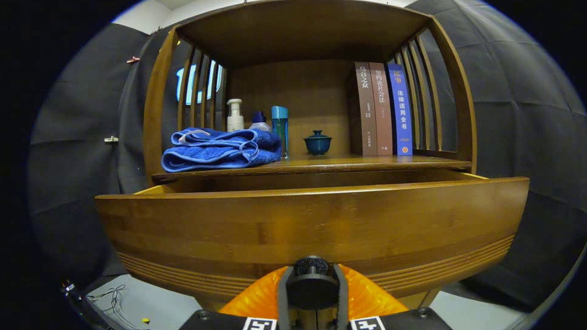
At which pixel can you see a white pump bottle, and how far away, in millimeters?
[234,116], 473 millimeters

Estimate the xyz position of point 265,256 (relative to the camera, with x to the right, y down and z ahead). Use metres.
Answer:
(-0.025, 0.083, 0.142)

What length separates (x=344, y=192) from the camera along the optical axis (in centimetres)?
13.5

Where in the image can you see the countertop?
(336,163)

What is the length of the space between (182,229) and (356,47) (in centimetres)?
61.5

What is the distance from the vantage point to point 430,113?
35.9 centimetres

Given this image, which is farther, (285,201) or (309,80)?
(309,80)

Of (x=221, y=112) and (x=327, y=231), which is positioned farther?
(x=221, y=112)

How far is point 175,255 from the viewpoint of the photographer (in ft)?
0.496

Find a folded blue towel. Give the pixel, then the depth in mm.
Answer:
[219,148], 275 mm

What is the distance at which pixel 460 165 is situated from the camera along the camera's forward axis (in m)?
0.220

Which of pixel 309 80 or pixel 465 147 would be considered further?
pixel 309 80

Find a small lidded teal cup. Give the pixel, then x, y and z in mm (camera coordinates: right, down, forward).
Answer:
(317, 142), at (56, -62, 474)

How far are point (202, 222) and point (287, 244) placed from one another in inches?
2.87

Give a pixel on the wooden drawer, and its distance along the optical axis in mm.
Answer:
[311, 229], 139 mm

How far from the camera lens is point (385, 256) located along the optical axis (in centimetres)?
13.4

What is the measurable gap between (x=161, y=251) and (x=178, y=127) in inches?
11.90

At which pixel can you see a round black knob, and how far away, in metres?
(311, 284), 0.097 metres

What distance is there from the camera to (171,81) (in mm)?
916

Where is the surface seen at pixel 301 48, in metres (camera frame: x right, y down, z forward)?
(0.012, -0.392, 0.480)

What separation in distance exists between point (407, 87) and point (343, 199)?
44.5cm

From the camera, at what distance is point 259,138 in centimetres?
29.6

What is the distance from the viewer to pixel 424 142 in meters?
0.369
